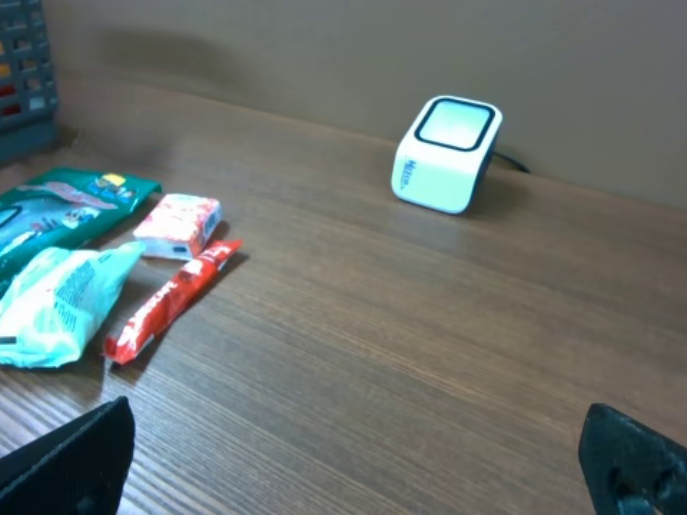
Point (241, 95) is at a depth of 29.6 in.
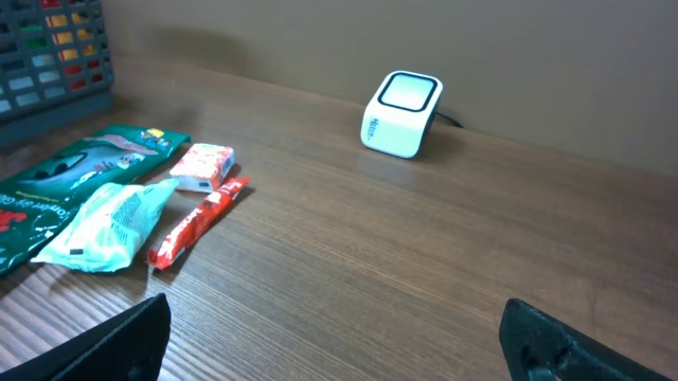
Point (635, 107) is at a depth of 18.9 in.
